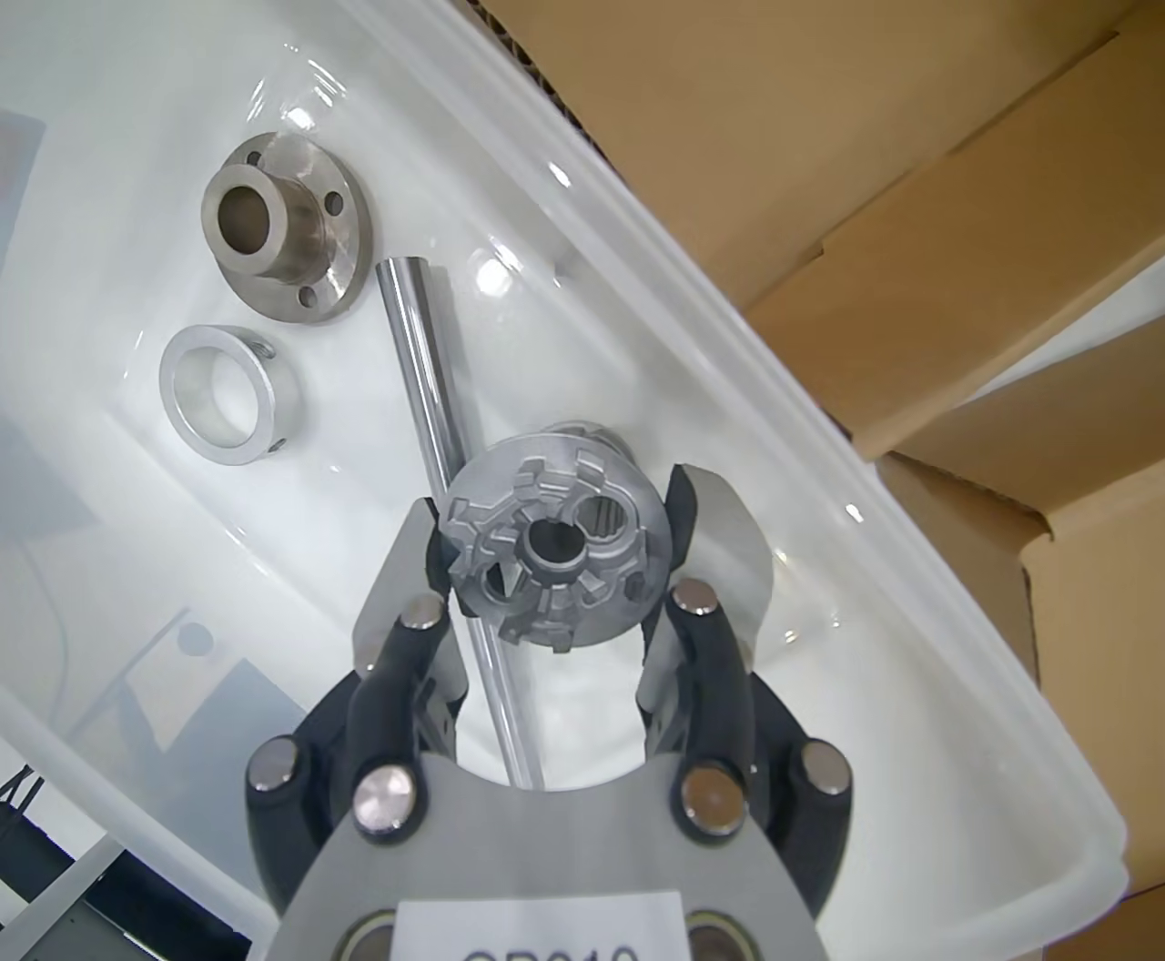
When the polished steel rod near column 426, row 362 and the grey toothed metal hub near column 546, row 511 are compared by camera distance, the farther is the polished steel rod.
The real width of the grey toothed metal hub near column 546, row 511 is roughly 5.4 centimeters.
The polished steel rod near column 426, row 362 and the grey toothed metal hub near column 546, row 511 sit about 7.2 centimeters from each other.
